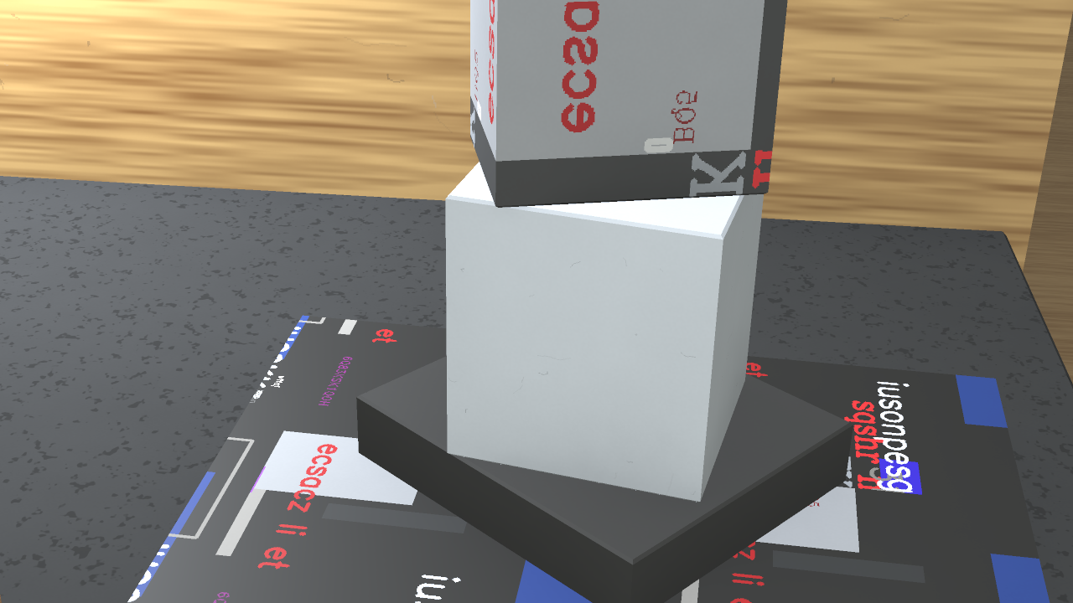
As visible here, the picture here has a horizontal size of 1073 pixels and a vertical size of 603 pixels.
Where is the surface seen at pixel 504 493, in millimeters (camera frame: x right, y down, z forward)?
(-9, 51, 401)

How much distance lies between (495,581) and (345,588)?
0.128 ft

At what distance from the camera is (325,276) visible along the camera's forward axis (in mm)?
611

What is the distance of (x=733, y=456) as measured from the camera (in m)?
0.41

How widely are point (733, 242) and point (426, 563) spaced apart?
119mm

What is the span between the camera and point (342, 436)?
0.46 meters

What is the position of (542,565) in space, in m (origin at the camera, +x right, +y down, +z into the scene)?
(0.002, 0.070, 0.398)

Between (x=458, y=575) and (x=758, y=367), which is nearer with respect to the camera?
(x=458, y=575)

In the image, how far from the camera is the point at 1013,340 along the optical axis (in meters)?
0.58

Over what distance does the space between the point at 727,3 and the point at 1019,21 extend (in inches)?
12.30

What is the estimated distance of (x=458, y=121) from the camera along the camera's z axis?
66.3 cm

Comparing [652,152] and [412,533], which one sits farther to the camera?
[412,533]

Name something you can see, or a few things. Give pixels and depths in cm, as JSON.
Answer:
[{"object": "box", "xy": [598, 334], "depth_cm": 37.9}]

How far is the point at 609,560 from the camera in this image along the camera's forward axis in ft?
1.24

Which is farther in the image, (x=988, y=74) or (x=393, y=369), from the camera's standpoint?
(x=988, y=74)

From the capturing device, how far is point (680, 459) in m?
0.39

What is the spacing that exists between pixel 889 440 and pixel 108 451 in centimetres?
25.2

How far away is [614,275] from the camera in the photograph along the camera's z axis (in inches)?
14.58
